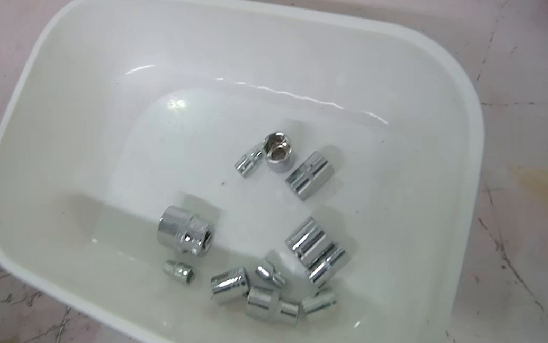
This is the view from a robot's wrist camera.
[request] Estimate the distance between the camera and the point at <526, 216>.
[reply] about 21.1 cm
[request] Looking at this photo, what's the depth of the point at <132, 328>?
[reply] about 15.7 cm
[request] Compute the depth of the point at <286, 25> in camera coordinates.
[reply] about 18.8 cm
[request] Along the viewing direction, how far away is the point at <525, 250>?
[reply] about 20.8 cm
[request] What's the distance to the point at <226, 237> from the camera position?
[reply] about 22.8 cm
